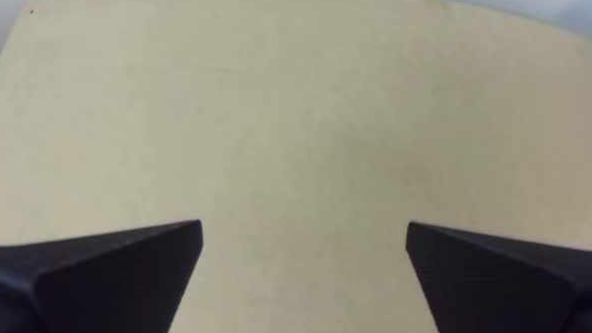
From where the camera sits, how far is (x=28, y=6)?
1.151 ft

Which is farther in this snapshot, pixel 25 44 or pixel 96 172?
pixel 25 44

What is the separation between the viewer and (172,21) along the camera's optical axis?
35.2 centimetres

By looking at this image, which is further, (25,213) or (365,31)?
(365,31)

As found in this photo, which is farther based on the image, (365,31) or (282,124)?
(365,31)

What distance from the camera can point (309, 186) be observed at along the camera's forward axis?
0.302m

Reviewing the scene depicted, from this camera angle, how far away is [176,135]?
0.306m

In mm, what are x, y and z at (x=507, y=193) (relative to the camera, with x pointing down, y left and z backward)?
(31, -222, -316)

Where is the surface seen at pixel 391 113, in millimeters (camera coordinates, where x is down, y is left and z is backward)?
(-52, -96, -335)

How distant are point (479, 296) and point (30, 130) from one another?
40.4 centimetres

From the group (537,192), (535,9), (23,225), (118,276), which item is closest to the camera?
(118,276)

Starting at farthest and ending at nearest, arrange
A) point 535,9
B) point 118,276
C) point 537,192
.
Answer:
point 535,9, point 537,192, point 118,276

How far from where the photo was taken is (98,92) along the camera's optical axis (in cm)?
31.5

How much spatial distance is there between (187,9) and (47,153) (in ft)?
0.739

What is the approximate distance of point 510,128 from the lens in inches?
13.55

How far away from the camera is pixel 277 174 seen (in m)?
0.303

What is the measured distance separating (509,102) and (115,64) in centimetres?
45.7

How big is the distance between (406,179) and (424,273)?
22.6 cm

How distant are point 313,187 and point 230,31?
19.3 centimetres

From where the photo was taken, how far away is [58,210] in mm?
271

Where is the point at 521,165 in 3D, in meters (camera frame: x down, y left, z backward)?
(0.003, -0.251, -0.329)

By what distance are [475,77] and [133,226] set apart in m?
0.398

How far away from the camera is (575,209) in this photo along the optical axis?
0.317 m
